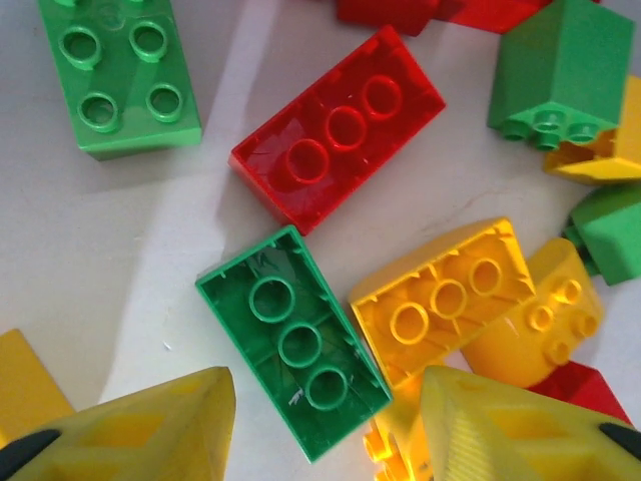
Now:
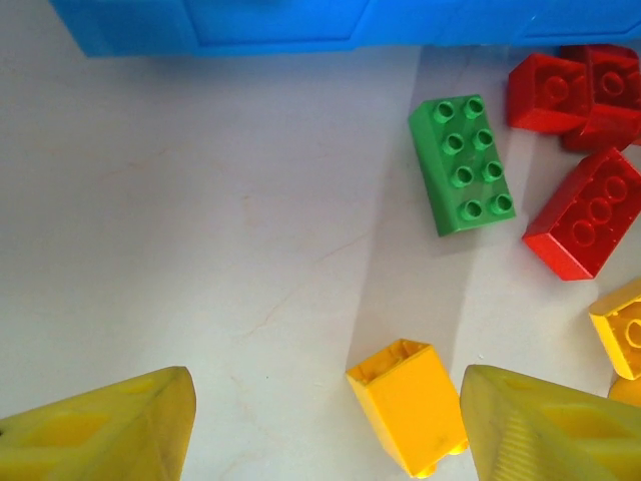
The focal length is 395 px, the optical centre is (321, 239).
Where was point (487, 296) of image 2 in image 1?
[183, 255]
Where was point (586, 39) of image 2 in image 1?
out of view
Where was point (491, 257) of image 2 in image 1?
[194, 193]
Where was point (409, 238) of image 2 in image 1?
[35, 163]
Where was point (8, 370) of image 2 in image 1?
out of view
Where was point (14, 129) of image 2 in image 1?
out of view
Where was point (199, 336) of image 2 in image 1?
out of view
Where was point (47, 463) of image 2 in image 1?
on the gripper
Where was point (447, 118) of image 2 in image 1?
out of view
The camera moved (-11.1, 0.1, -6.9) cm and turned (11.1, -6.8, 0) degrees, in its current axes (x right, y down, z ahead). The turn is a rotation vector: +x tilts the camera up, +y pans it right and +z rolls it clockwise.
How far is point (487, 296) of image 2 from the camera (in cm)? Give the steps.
Same point in image 1: (183, 255)
Lens distortion: small
With the camera's turn undone = (183, 255) rotated by (-11.1, 6.8, 0) degrees = (231, 331)
Disparity in x = 231 - 487 = -256 px
Pixels from centre = 231 - 321 = -90 px
Depth = (focal length × move right - pixels from centre × move ahead) / disparity = (395 × (-11.1) - (-90) × (-6.9)) / (-256) = (-4384.5 - 621) / (-256) = -5005.5 / (-256) = 19.6 cm
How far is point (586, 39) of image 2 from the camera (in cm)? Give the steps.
Same point in image 1: out of view, so can't triangulate
Estimated depth ≈ 20.0 cm
